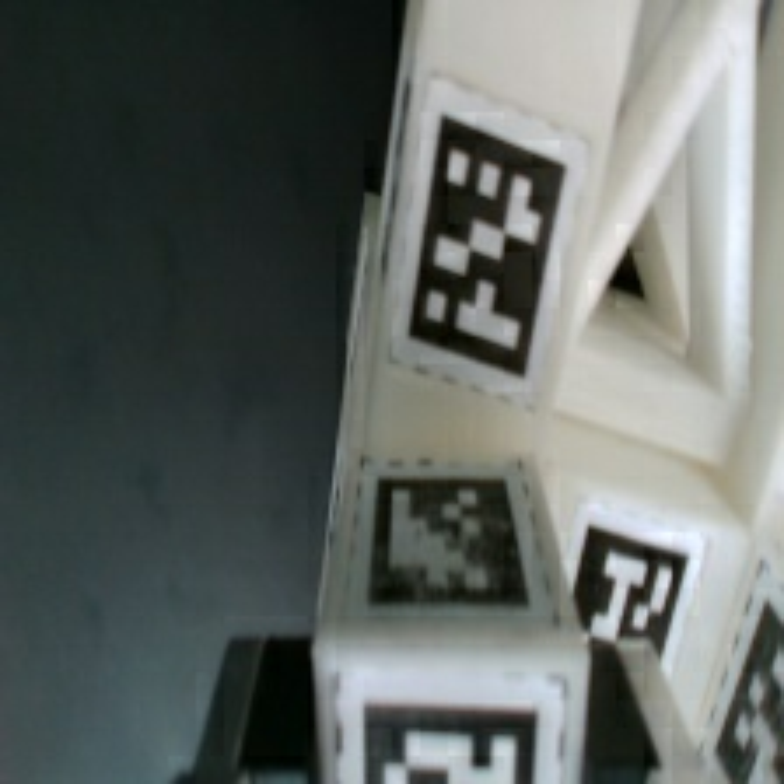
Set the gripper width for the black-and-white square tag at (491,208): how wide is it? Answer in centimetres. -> I'd put it at 2.7 centimetres.
